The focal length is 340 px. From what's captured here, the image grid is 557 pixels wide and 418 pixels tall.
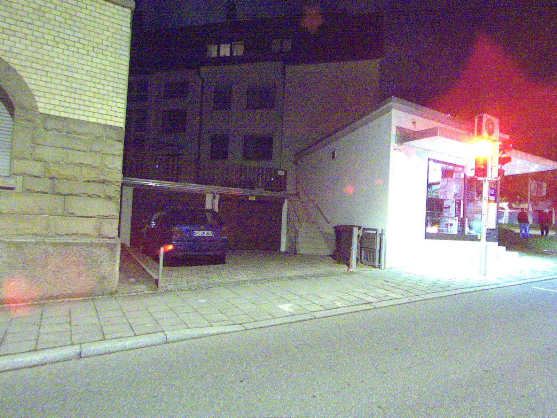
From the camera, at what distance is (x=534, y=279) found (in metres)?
8.18

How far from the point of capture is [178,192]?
12.4 metres

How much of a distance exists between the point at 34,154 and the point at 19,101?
0.73 meters

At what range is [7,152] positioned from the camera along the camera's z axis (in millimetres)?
4915

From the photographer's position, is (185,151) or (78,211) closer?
(78,211)

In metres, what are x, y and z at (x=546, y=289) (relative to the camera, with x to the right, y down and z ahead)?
(5.51, 1.60, 7.11)

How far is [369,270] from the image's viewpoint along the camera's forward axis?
822 centimetres

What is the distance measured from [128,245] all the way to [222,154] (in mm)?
9654

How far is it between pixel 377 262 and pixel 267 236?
18.4ft

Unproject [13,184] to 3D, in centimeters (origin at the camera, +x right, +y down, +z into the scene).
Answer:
(-384, -34, 491)

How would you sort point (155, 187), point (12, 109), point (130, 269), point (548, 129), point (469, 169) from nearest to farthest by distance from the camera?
point (12, 109), point (130, 269), point (469, 169), point (155, 187), point (548, 129)

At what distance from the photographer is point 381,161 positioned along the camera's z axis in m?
9.28

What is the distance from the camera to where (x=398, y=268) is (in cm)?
859

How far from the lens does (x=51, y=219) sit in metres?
5.12

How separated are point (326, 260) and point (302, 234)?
351cm

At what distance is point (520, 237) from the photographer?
64.6 ft

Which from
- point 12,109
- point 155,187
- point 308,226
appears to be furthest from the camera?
point 308,226

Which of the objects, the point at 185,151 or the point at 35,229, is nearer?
the point at 35,229

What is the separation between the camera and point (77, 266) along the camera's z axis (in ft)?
17.4

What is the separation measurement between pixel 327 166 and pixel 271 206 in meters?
2.71

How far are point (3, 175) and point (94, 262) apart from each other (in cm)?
171

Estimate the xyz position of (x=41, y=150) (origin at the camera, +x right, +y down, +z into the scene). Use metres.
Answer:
(-3.54, -0.83, 5.08)
